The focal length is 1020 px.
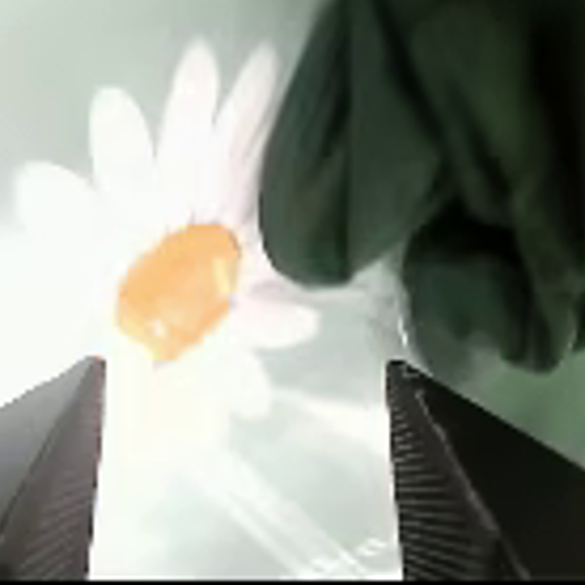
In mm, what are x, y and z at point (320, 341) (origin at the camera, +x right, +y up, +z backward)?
(8, -14, -291)

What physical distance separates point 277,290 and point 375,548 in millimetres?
162

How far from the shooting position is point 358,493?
1.172 feet

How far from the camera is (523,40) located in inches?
9.21

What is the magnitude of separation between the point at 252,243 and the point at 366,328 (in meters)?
0.071

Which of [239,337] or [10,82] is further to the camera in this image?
[239,337]

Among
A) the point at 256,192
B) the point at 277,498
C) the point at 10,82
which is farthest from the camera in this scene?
the point at 277,498

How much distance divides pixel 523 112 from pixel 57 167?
0.115m

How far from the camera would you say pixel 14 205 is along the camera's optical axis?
7.47 inches

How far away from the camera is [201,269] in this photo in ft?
0.779

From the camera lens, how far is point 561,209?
0.262 metres

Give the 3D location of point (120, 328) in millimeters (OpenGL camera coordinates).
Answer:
(-38, -8, -227)

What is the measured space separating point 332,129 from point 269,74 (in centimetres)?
2.9

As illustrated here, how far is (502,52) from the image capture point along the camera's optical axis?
235mm

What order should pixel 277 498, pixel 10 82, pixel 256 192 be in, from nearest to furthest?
pixel 10 82, pixel 256 192, pixel 277 498

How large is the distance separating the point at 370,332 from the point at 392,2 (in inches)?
4.40

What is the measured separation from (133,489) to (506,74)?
137 millimetres

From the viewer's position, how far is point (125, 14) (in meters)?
0.188

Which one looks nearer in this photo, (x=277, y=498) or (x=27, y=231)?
(x=27, y=231)

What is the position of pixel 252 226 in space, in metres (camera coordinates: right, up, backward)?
(-0.010, 0.016, -0.244)

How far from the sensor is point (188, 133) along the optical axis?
214 mm

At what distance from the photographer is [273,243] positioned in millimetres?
252

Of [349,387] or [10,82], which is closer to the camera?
[10,82]
